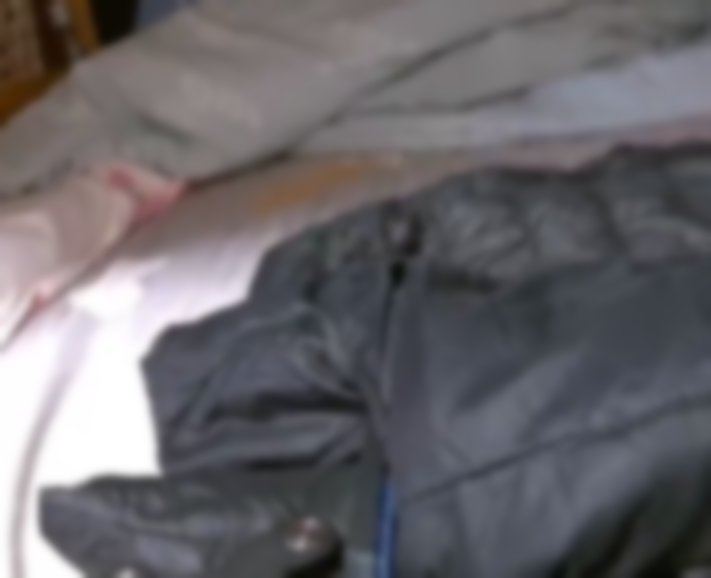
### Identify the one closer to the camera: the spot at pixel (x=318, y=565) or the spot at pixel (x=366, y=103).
the spot at pixel (x=318, y=565)

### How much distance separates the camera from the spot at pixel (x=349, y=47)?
approx. 28 in

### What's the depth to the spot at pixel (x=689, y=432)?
approx. 3 in

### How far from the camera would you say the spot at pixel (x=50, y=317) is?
approx. 20 in

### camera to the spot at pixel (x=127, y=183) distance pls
approx. 29 in

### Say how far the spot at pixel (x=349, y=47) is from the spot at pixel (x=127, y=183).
approx. 14 in

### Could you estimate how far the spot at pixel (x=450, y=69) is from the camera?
approx. 28 in

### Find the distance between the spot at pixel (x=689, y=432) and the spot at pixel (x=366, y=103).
approx. 29 in

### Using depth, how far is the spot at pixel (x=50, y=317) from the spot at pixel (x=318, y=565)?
approx. 20 in

